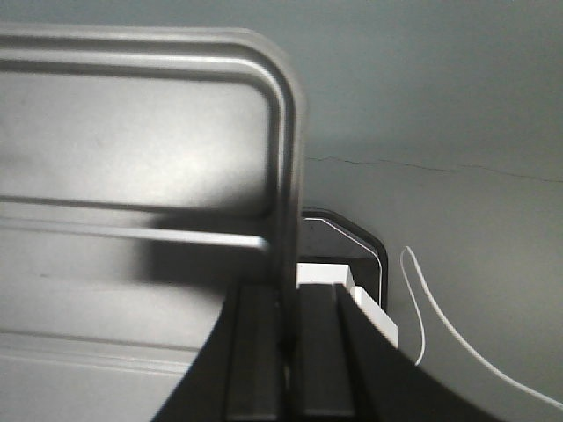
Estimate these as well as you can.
From the spot at (90, 265) to the tray located at (133, 141) it is 41 millimetres.
The depth gap between the tray located at (133, 141) and the farther spot at (464, 21) is 943 millimetres.
The spot at (198, 158) lies at roughly 129 millimetres from the camera.
Seen from the camera, the spot at (246, 316) lies at a depth of 99 millimetres.
The spot at (376, 67) sits 893 millimetres from the camera.
distance from the spot at (198, 158) to the spot at (376, 67) is roughly 835 millimetres
Between the spot at (90, 265) and the spot at (394, 379), the one lying at greater depth is the spot at (90, 265).
The camera's distance to the spot at (92, 178) comes out to 133 millimetres.
